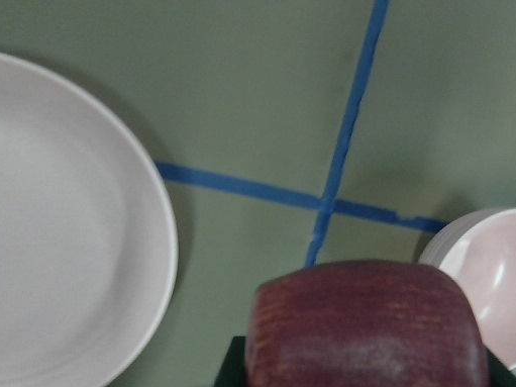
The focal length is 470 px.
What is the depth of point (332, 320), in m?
0.124
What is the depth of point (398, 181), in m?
0.329
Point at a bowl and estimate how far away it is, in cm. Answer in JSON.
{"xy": [509, 257], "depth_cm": 36.1}
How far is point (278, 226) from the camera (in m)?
0.308
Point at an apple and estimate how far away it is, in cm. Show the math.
Location: (368, 376)
Edges: (246, 372), (488, 372)
Size in pixels = 488 - 246 = 242 px
Real size ≈ 6.3 cm
Distance = focal length * real size / size in pixels = 470 * 6.3 / 242 = 12.2 cm
